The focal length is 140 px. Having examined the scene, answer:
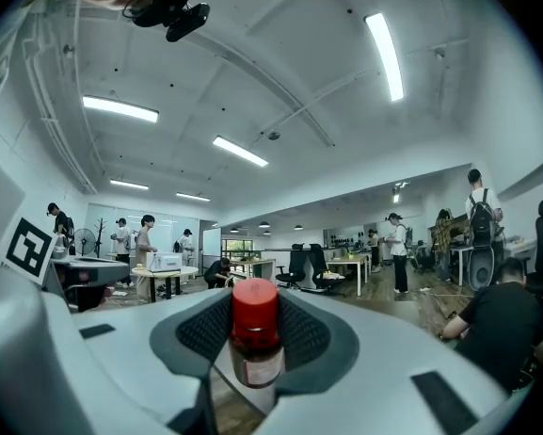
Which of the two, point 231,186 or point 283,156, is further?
point 231,186

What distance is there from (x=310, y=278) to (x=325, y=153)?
2983mm

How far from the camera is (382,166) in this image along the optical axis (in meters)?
2.375

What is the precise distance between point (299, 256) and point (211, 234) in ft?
9.297

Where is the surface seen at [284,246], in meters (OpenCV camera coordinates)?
(0.599, 1.284, 6.267)

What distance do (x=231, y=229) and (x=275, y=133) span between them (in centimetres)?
468.6

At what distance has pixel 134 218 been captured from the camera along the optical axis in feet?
12.142

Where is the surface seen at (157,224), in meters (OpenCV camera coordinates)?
(-4.241, 0.250, 4.340)

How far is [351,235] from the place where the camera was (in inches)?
215.09

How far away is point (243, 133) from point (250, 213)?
2.679 m

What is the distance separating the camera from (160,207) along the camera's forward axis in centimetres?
447.7

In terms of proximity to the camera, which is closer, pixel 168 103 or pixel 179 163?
pixel 168 103

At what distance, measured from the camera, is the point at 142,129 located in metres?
2.197

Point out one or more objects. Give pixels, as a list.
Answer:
- red cap (254, 306)

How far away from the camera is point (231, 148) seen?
90.53 inches

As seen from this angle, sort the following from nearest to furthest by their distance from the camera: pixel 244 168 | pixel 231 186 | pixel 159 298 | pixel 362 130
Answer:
pixel 159 298 → pixel 362 130 → pixel 244 168 → pixel 231 186

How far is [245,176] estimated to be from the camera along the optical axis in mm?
4912

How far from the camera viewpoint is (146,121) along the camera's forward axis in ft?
6.740
